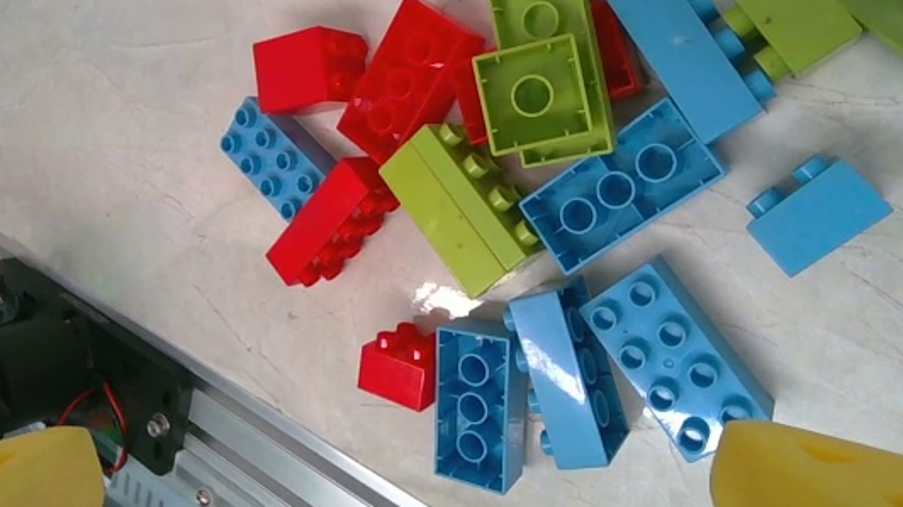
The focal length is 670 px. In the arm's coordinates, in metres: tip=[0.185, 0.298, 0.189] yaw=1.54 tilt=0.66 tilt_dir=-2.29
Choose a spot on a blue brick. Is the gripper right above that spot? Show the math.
Blue brick: at (656, 331)
Spot straight below the gripper: (639, 286)
Offset right in the image ≈ 0.005 m
Offset up in the image ≈ -0.015 m
Image right, in the arm's axes = (cos(yaw), sin(yaw)) = (cos(1.54), sin(1.54)) = (0.031, 1.000)
Image up, in the arm's axes = (-sin(yaw), cos(yaw)) = (-1.000, 0.031)
Move = offset right × image right + offset up × image up = 0.005 × (0.031, 1.000) + (-0.015) × (-1.000, 0.031) = (0.015, 0.005) m
Target = tip + move = (0.185, 0.298) + (0.015, 0.005) = (0.200, 0.303) m
Distance to move = √(0.015² + 0.005²) = 0.016 m
Lined up (within 0.02 m)? 0.016 < 0.02, so yes
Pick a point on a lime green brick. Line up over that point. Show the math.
Lime green brick: at (786, 9)
Spot straight below the gripper: (639, 286)
Offset right in the image ≈ 0.042 m
Offset up in the image ≈ 0.085 m
Image right, in the arm's axes = (cos(yaw), sin(yaw)) = (cos(1.54), sin(1.54)) = (0.031, 1.000)
Image up, in the arm's axes = (-sin(yaw), cos(yaw)) = (-1.000, 0.031)
Move = offset right × image right + offset up × image up = 0.042 × (0.031, 1.000) + 0.085 × (-1.000, 0.031) = (-0.084, 0.045) m
Target = tip + move = (0.185, 0.298) + (-0.084, 0.045) = (0.101, 0.343) m
Distance to move = √((-0.084)² + 0.045²) = 0.095 m
Lined up already (within 0.02 m)? 0.095 ≥ 0.02, so no
